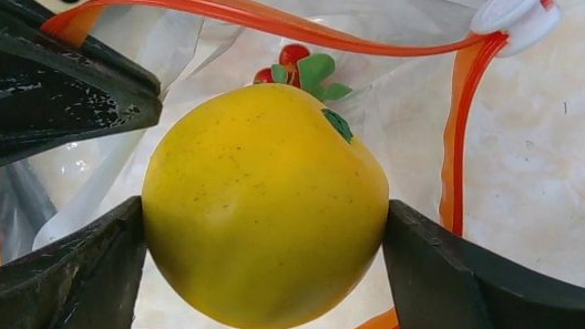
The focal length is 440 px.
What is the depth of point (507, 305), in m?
0.069
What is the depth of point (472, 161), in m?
0.290
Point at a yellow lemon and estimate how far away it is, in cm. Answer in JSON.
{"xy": [265, 197], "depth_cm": 11.0}
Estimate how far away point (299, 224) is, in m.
0.111
